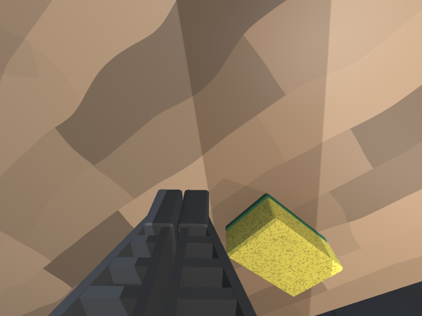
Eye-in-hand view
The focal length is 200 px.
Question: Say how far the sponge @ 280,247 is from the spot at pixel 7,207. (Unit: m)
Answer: 0.262 m

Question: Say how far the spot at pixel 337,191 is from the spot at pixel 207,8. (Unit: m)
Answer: 0.176 m

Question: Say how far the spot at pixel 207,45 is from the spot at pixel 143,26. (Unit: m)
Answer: 0.042 m

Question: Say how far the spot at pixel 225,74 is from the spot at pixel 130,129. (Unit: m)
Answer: 0.085 m

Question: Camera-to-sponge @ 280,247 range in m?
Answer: 0.161 m

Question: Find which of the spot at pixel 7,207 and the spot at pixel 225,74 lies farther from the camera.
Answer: the spot at pixel 7,207

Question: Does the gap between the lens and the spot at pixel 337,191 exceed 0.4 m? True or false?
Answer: false

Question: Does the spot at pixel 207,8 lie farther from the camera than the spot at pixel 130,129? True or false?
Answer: false

